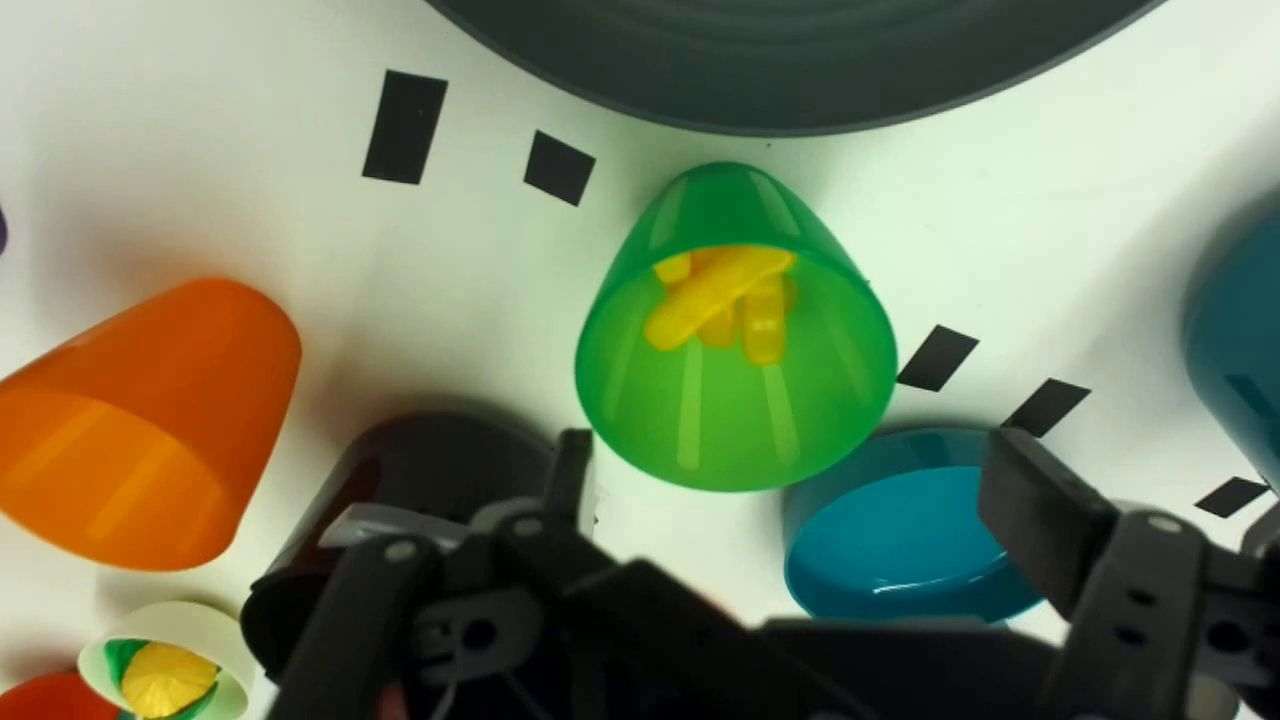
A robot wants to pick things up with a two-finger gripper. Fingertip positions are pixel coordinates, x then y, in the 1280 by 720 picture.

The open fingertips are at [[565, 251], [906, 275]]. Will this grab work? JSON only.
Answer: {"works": true}

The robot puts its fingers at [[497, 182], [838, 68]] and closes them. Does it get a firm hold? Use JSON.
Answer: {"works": false, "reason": "slips"}

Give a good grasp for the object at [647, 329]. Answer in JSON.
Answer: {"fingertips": [[586, 261], [867, 239]]}

